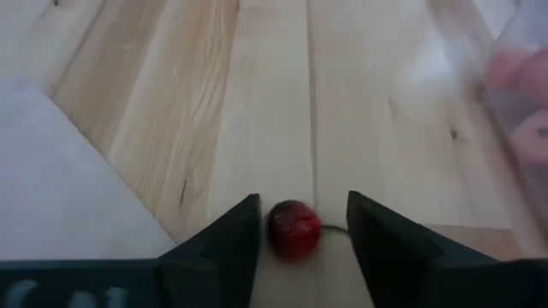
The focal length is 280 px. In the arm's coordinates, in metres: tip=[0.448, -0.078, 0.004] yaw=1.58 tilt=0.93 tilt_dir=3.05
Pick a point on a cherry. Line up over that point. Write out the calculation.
Cherry: at (295, 228)
Where the gripper would land: (302, 204)
Gap right in the picture ≈ -0.005 m
Gap up in the picture ≈ -0.014 m
Picture right, in the arm's axes = (cos(yaw), sin(yaw)) = (cos(1.58), sin(1.58)) = (-0.009, 1.000)
Picture up, in the arm's axes = (-sin(yaw), cos(yaw)) = (-1.000, -0.009)
Move = gap right × picture right + gap up × picture up = -0.005 × (-0.009, 1.000) + (-0.014) × (-1.000, -0.009) = (0.014, -0.005) m
Goal = tip + move = (0.448, -0.078) + (0.014, -0.005) = (0.462, -0.083) m
Distance to move = √(0.014² + (-0.005)²) = 0.015 m
Lined up before moving (within 0.02 m)? 0.015 < 0.02, so yes
